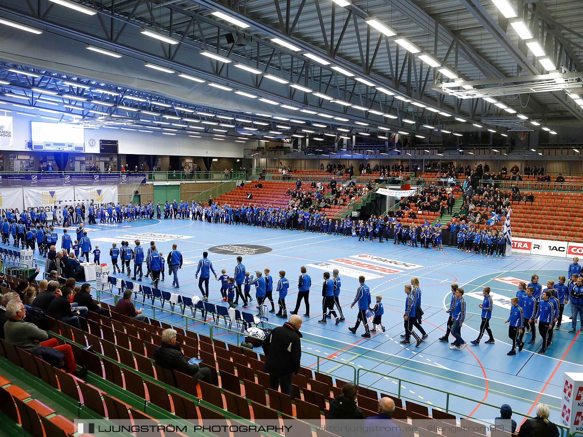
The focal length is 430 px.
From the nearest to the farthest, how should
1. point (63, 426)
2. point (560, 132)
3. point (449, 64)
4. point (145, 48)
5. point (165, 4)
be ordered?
point (63, 426) < point (165, 4) < point (145, 48) < point (449, 64) < point (560, 132)

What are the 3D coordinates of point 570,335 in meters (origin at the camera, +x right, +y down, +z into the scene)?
(8.34, 3.52, 12.88)

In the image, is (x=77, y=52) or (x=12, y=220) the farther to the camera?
(x=12, y=220)

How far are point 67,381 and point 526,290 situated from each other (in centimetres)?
1125

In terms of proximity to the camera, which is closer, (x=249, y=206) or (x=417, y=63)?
(x=417, y=63)

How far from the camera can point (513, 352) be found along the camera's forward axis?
1137 cm

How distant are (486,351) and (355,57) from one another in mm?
14448

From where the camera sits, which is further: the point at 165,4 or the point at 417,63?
the point at 417,63

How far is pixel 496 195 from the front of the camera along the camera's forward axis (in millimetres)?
33085

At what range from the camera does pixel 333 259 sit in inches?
942

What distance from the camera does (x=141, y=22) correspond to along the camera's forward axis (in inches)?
642

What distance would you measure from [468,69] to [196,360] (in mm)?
21107

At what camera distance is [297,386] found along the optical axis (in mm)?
7230

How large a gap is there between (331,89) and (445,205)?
14695mm

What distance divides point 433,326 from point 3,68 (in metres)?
28.2

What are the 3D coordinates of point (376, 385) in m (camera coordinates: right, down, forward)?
(1.86, 3.66, 9.42)

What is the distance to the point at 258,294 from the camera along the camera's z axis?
14.0m

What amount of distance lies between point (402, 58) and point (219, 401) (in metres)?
19.9

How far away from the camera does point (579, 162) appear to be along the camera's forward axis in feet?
136

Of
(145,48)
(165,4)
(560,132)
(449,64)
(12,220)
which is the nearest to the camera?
(165,4)

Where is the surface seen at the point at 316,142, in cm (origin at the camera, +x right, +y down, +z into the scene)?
(340, -1040, 5865)

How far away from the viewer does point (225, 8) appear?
10910mm

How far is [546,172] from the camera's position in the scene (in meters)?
43.4
